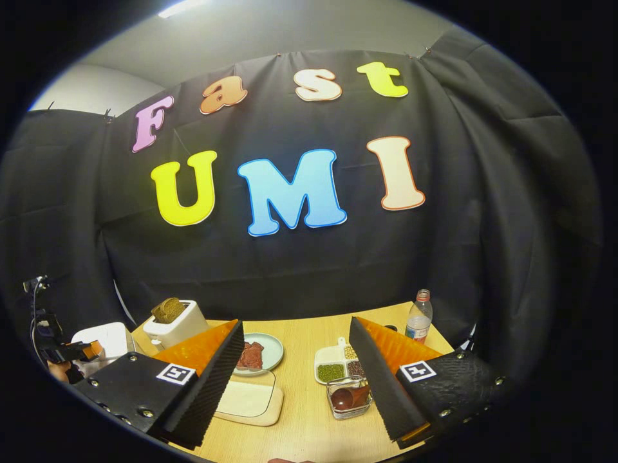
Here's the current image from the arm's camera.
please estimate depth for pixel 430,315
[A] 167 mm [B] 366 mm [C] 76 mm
B

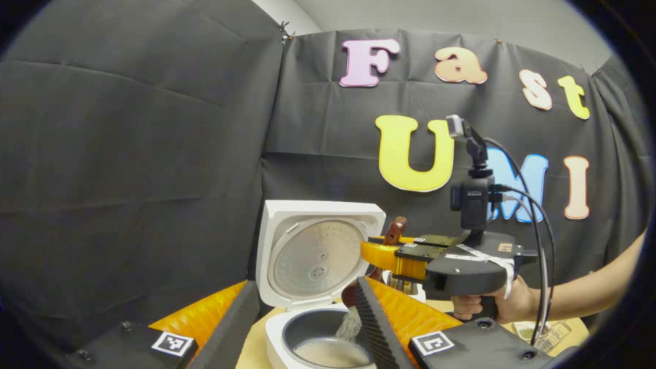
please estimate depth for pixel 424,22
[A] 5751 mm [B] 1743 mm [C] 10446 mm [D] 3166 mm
B

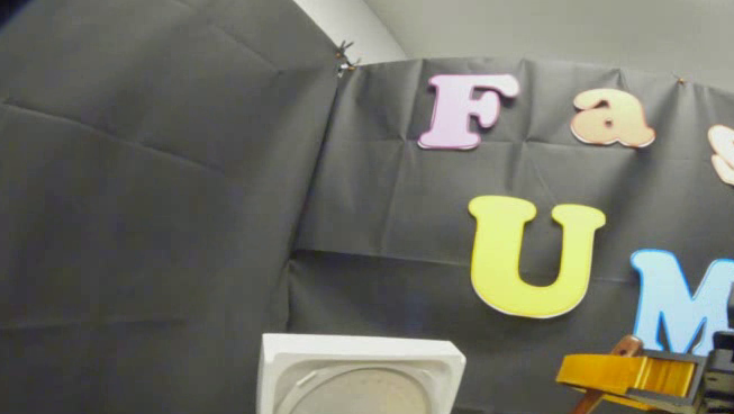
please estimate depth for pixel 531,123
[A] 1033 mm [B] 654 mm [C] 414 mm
A

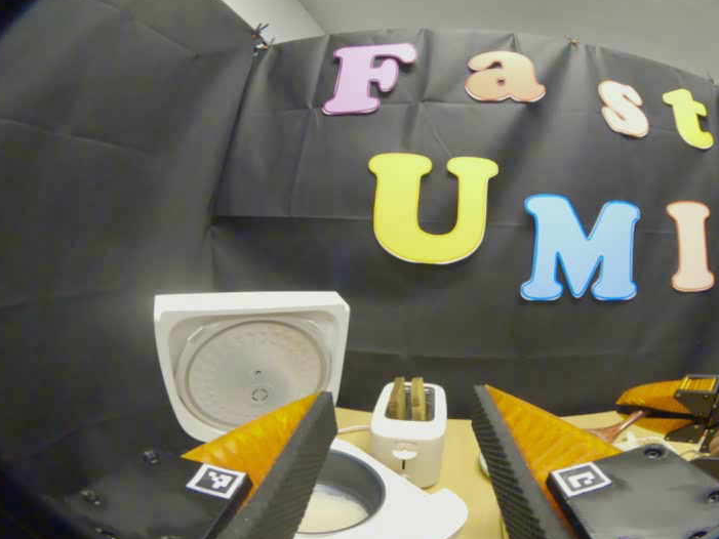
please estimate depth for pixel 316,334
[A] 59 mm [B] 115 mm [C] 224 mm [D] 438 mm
D

